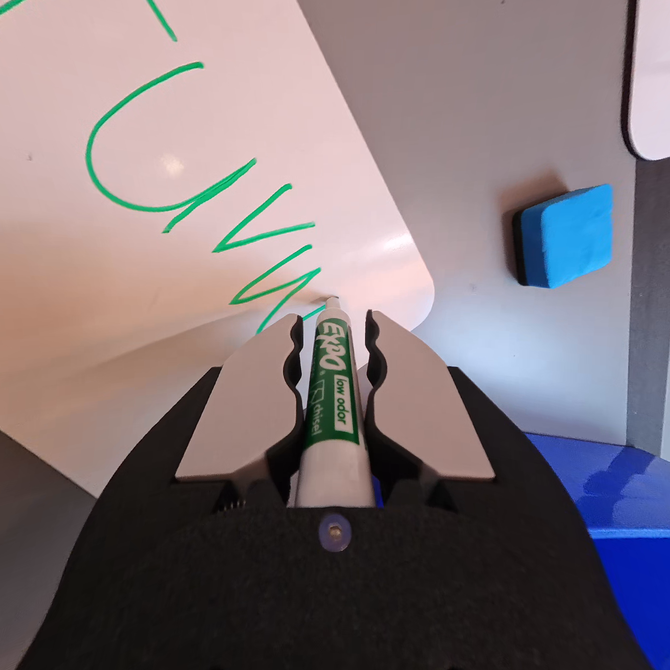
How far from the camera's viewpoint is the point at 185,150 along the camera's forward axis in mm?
128

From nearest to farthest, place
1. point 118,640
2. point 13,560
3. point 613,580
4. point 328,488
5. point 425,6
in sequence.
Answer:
point 118,640 → point 328,488 → point 425,6 → point 13,560 → point 613,580

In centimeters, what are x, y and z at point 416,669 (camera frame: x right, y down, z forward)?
(1.1, 4.3, 3.6)

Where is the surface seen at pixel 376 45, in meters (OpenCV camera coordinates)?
(0.020, -0.140, 0.136)

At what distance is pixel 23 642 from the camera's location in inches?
6.72

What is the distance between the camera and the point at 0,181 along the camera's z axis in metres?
0.115

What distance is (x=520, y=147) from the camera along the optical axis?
16.7 cm

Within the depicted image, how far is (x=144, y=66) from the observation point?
117mm

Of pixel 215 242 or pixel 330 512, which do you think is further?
pixel 215 242

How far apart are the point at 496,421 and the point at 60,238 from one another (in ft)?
0.606

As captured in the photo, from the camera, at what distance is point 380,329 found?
113mm

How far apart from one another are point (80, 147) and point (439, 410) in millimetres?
174

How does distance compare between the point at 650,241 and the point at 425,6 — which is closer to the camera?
the point at 425,6

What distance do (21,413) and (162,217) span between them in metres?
0.119

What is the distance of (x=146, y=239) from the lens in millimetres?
133

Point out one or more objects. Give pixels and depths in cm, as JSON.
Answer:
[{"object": "green-and-white marker", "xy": [332, 391], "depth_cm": 8.4}]

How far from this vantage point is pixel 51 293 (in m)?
0.129

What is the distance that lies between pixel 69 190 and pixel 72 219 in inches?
0.47
